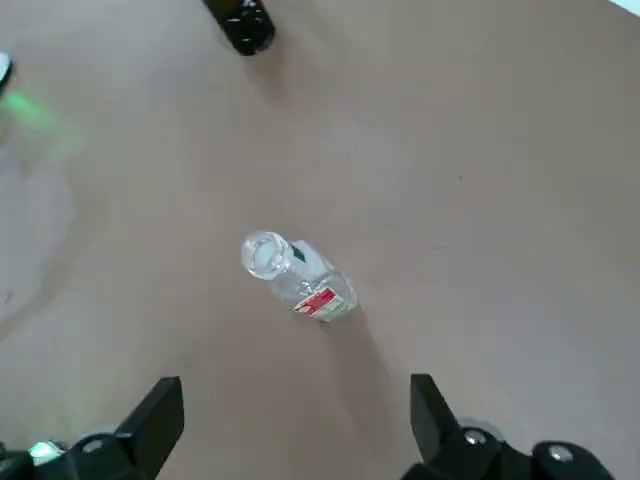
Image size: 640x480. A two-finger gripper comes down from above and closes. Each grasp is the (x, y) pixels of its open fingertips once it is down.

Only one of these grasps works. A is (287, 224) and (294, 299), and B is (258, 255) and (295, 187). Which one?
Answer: A

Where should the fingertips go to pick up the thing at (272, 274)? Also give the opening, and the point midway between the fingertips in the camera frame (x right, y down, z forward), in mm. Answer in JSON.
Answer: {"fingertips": [[249, 295], [310, 233]], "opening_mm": 79, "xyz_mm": [-38, 21, 355]}

